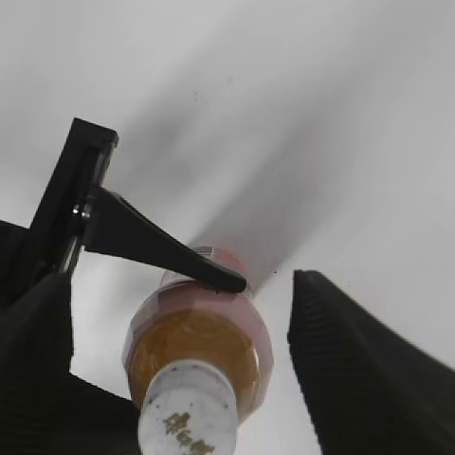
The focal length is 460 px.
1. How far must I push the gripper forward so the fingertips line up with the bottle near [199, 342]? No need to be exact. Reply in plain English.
Projected onto the approach axis, the distance from the fingertips to the bottle near [199, 342] comes to 0.04 meters.
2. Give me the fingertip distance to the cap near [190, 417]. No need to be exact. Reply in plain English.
The distance from the fingertips to the cap near [190, 417] is 0.05 meters.
